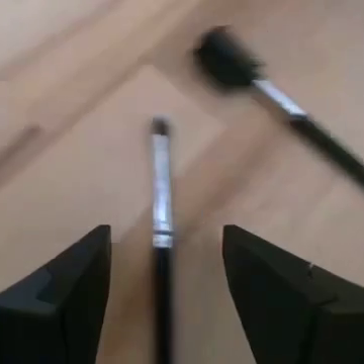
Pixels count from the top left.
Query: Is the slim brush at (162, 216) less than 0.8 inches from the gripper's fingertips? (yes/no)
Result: Yes
